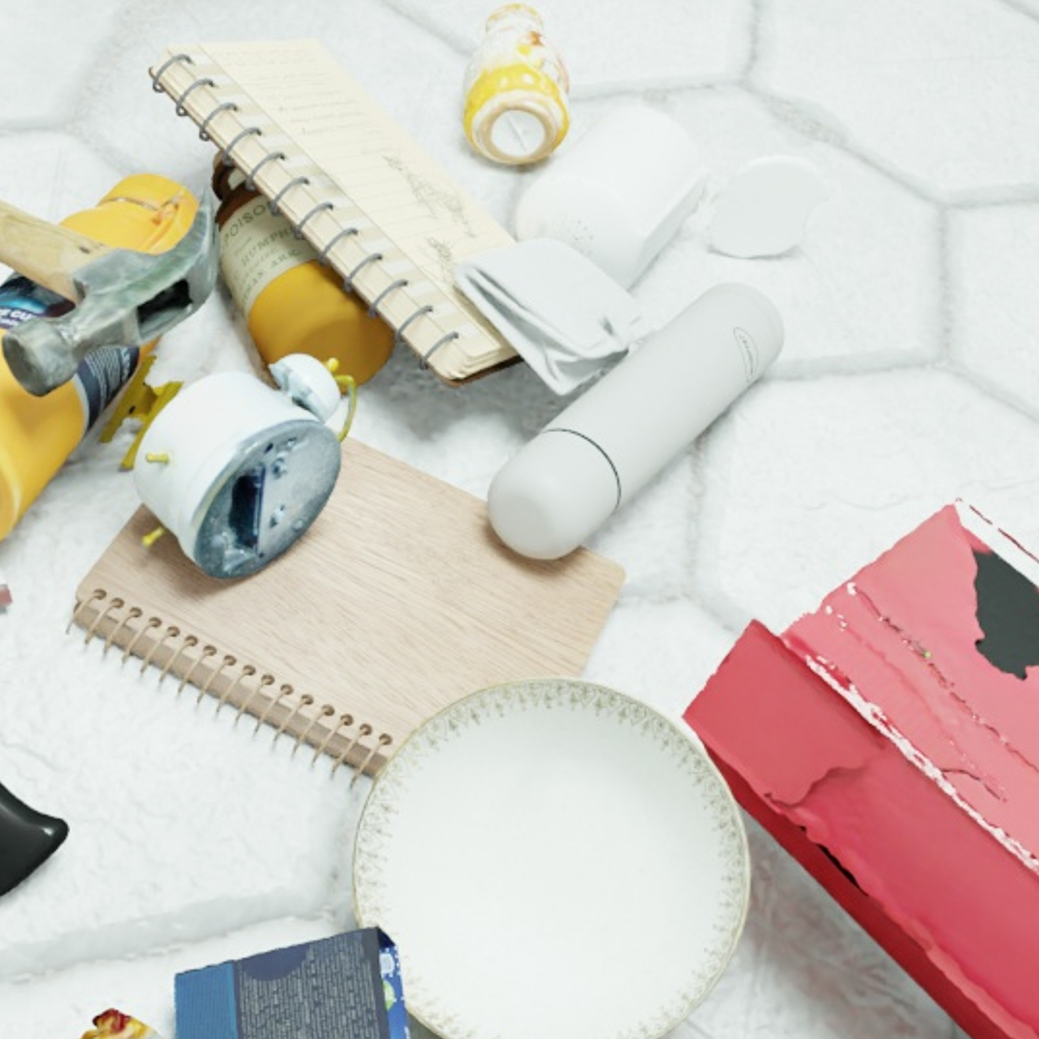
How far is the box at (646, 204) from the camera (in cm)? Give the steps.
Opposite edges: (548, 162), (791, 250)
Real size across the view ≈ 14.3 cm
Size in pixels = sqrt((791 - 548)^2 + (250 - 162)^2) = 258 px
Focal length ≈ 1780 px
Depth = focal length * real size / size in pixels = 1780 * 14.3 / 258 = 98.7 cm
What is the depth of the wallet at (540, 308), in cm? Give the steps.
Opposite edges: (490, 249), (604, 371)
Real size across the view ≈ 8.3 cm
Size in pixels = sqrt((604 - 490)^2 + (371 - 249)^2) = 167 px
Depth = focal length * real size / size in pixels = 1780 * 8.3 / 167 = 88.5 cm
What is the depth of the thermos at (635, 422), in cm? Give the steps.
Opposite edges: (502, 542), (768, 299)
Real size across the view ≈ 17.7 cm
Size in pixels = sqrt((768 - 502)^2 + (542 - 299)^2) = 360 px
Depth = focal length * real size / size in pixels = 1780 * 17.7 / 360 = 87.5 cm
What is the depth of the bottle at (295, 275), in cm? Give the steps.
Opposite edges: (213, 174), (388, 360)
Real size across the view ≈ 13.2 cm
Size in pixels = sqrt((388 - 213)^2 + (360 - 174)^2) = 255 px
Depth = focal length * real size / size in pixels = 1780 * 13.2 / 255 = 92.1 cm
